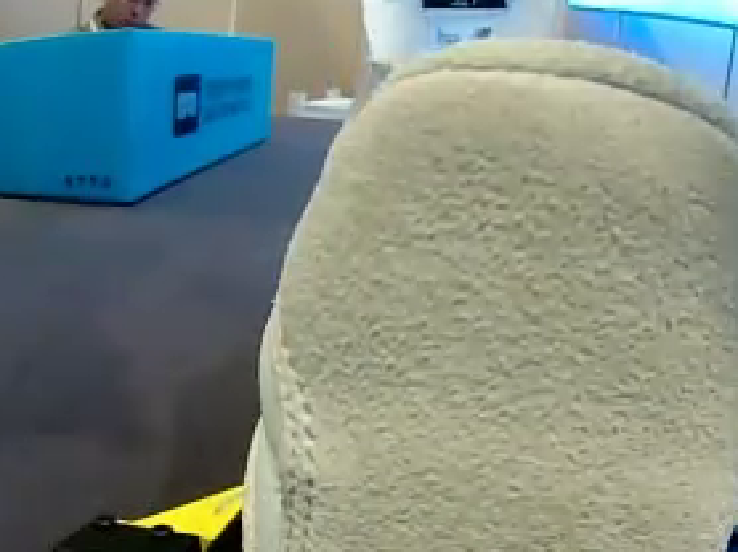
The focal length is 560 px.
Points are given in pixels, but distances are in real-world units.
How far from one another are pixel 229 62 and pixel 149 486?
0.53 meters

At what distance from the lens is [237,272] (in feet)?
1.04

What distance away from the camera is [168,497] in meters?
0.15

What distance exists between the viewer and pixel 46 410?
18.3 centimetres

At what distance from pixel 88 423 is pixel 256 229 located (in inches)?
9.00

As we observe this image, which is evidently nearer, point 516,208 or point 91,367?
point 516,208

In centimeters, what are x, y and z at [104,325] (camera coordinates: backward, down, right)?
(-24.7, 2.3, -12.7)

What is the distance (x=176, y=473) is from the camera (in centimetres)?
16.3

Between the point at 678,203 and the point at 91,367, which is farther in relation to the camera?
the point at 91,367

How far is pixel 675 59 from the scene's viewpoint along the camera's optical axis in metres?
1.85

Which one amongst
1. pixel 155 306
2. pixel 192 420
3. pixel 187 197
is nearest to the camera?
pixel 192 420

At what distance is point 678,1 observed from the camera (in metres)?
1.48

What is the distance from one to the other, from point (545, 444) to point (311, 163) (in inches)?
23.67

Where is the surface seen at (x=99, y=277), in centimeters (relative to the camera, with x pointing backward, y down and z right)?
(-29.6, 0.1, -15.5)

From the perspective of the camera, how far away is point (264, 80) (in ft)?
2.30

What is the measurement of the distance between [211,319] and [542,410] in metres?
0.23

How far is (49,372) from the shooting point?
0.20 metres

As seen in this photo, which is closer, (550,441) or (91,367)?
(550,441)

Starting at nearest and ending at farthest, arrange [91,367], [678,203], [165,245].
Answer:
[678,203] < [91,367] < [165,245]

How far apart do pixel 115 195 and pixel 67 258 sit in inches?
4.68

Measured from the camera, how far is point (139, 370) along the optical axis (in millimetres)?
215

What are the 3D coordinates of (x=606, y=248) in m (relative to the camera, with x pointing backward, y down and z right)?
(-0.050, -0.003, 0.023)

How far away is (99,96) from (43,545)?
366 millimetres
